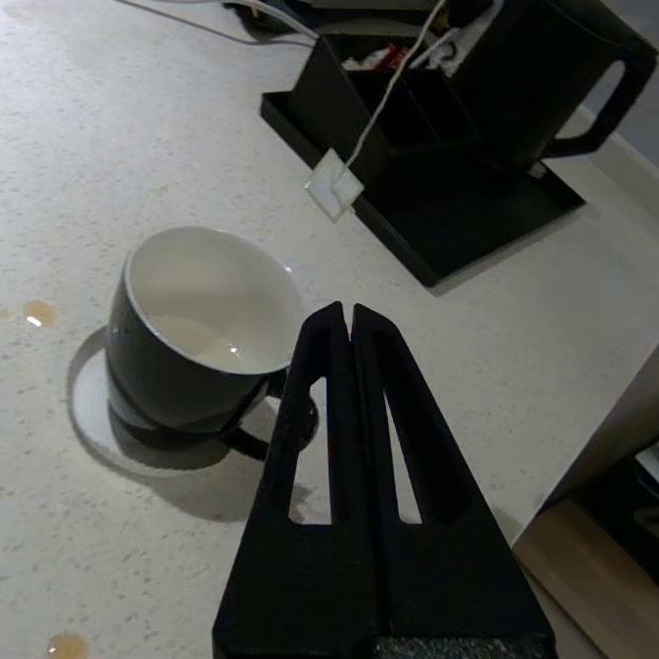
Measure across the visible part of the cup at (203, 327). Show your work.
Real size ≈ 11.8 cm
Edges: (167, 450), (231, 233)
Size in pixels = sqrt((231 - 167)^2 + (450 - 233)^2) = 226 px
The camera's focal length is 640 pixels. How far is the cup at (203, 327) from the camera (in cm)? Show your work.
Depth = focal length * real size / size in pixels = 640 * 11.8 / 226 = 33.4 cm
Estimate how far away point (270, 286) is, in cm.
32.6
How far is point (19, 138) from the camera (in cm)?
44.0
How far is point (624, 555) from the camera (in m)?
1.646
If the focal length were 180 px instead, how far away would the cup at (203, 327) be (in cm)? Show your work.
Depth = focal length * real size / size in pixels = 180 * 11.8 / 226 = 9.4 cm
